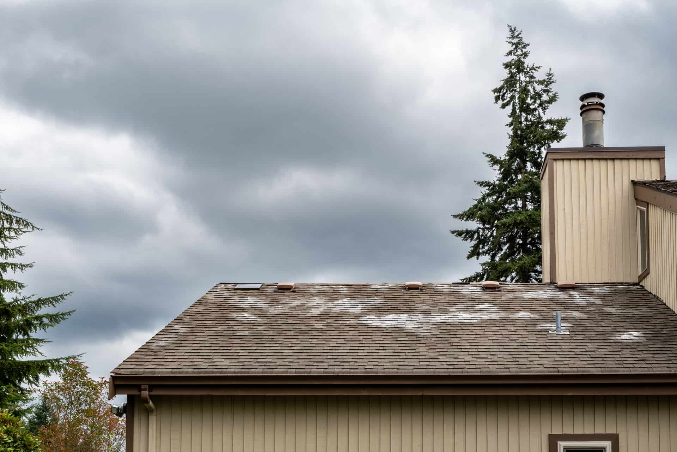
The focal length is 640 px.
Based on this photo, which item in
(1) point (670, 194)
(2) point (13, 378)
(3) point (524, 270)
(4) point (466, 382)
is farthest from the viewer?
(3) point (524, 270)

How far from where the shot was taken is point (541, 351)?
8953mm

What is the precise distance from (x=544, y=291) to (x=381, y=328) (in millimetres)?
3711

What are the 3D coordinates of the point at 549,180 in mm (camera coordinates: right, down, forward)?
(4325, -923, 13078)

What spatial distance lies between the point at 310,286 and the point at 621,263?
20.1 feet

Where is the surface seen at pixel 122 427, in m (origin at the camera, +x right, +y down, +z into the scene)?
(-7.01, 6.53, 20.70)

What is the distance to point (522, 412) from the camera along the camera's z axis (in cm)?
861

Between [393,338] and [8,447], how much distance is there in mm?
5328

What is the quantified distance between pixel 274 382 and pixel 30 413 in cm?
1528

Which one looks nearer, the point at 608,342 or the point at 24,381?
the point at 608,342

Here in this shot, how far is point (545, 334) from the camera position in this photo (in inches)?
376

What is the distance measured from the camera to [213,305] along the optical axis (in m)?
11.4

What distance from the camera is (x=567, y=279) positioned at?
41.4ft

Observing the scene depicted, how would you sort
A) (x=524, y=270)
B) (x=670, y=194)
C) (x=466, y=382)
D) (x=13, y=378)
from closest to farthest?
(x=466, y=382) < (x=670, y=194) < (x=13, y=378) < (x=524, y=270)

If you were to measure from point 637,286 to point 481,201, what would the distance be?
1226 centimetres

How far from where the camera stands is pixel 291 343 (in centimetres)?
948

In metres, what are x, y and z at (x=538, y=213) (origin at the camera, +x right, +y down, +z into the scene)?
(6.79, -0.41, 21.66)

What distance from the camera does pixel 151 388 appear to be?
860cm

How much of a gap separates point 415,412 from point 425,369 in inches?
27.8

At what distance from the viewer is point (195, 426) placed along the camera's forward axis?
877cm

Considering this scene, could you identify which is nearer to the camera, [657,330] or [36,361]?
[657,330]

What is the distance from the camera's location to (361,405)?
874 centimetres

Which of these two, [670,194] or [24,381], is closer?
[670,194]
